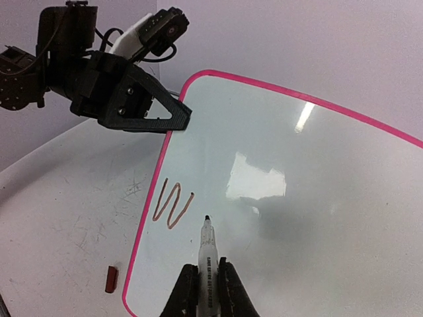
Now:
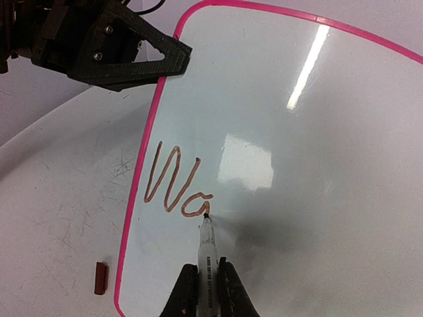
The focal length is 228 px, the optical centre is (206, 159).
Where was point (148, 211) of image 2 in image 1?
[155, 227]
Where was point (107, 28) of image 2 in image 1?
[129, 90]
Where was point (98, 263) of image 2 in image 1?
[109, 267]
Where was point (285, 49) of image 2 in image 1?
[259, 115]
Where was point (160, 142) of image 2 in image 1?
[166, 178]
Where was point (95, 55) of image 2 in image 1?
[120, 110]
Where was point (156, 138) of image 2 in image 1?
[164, 175]
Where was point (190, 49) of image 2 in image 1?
[190, 111]
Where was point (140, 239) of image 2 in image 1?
[148, 247]
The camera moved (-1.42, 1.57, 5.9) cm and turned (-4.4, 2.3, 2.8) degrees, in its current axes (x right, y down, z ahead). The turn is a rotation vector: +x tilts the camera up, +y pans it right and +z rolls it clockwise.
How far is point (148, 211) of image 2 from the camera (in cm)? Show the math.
In image 1: (155, 227)
Lens distortion: small
Without the rotation = (155, 227) rotated by (4.4, -2.3, -2.8) degrees = (149, 211)
Shift in x = 149 - 148 = 1 px, too small to triangulate
Depth by eye: about 16.2 cm
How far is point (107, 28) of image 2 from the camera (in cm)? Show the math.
In image 1: (129, 90)
Lens distortion: too large to triangulate
Depth by eye: about 13.4 cm
